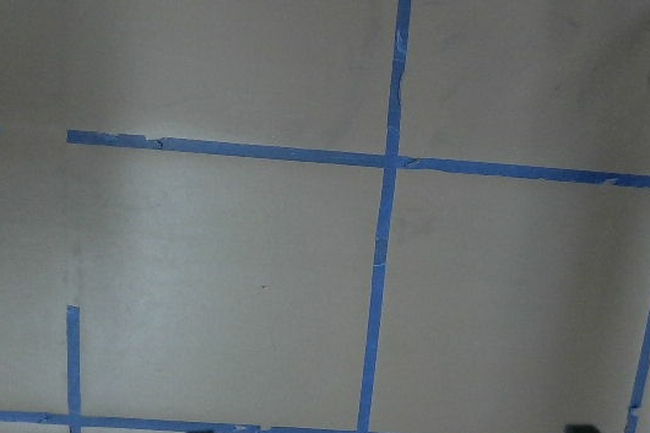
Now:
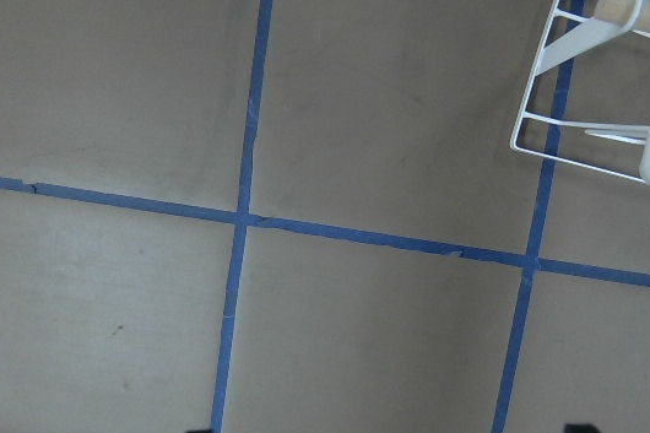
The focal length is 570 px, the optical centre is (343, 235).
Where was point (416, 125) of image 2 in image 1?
[570, 51]
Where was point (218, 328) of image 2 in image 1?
[368, 277]
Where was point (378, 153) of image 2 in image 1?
[532, 83]
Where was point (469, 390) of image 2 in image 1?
[621, 316]
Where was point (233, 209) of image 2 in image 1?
[381, 152]
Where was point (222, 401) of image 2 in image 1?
[374, 352]
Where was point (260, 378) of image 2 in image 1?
[413, 325]
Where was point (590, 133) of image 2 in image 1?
out of view
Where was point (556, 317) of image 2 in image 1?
out of view
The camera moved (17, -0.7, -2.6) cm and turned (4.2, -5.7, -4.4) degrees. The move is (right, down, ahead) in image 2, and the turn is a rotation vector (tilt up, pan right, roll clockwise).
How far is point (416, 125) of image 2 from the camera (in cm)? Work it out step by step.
In image 1: (570, 51)
Lens distortion: small
Corrected for the turn = (570, 51) rotated by (-4.2, 5.7, 4.4) degrees = (646, 109)
Shift in x = 646 - 416 = 230 px
Pixels from centre = 646 - 343 = 303 px
Depth = (focal length × move right - pixels from centre × move ahead) / shift = (570 × 17 - 303 × (-2.6)) / 230 = (9690 - (-787.8)) / 230 = 10477.8 / 230 = 45.6 cm
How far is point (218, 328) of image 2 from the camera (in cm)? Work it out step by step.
In image 1: (368, 277)
Lens distortion: small
Corrected for the turn = (368, 277) rotated by (-4.2, 5.7, 4.4) degrees = (421, 324)
Shift in x = 421 - 218 = 203 px
Pixels from centre = 421 - 343 = 78 px
Depth = (focal length × move right - pixels from centre × move ahead) / shift = (570 × 17 - 78 × (-2.6)) / 203 = (9690 - (-202.8)) / 203 = 9892.8 / 203 = 48.7 cm
